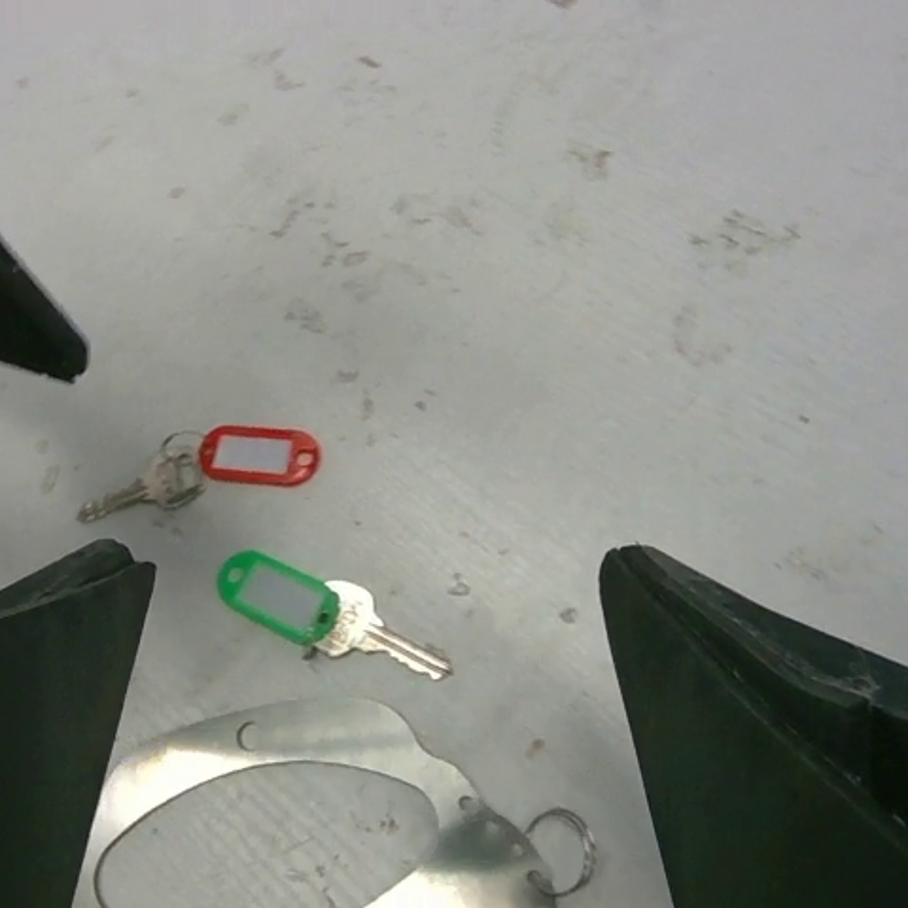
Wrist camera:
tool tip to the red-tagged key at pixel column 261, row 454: 17.3 cm.
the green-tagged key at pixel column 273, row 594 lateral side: Left.
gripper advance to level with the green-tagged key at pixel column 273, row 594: 6.7 cm.
